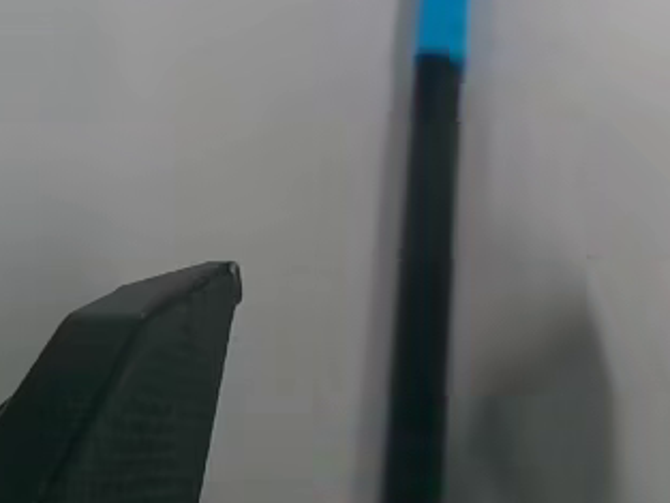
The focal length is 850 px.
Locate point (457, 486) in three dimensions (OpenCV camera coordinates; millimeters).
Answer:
(18, 34, 123)

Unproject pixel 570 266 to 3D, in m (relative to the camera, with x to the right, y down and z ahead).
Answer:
(0.039, 0.002, 0.136)

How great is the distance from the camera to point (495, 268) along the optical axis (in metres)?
0.137

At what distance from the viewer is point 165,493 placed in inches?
3.22

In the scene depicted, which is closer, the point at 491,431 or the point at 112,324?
the point at 112,324

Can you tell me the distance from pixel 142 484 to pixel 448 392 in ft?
0.206

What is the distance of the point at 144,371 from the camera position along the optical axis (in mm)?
76

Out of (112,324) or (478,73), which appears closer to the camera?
(112,324)

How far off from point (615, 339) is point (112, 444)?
0.086 m

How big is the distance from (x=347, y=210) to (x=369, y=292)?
15 mm

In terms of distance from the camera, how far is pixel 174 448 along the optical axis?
84 millimetres

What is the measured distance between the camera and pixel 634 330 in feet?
0.426

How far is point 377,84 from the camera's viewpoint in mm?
154

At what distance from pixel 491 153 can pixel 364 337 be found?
40 mm

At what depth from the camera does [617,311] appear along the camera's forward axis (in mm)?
132

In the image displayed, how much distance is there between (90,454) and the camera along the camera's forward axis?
0.219 feet
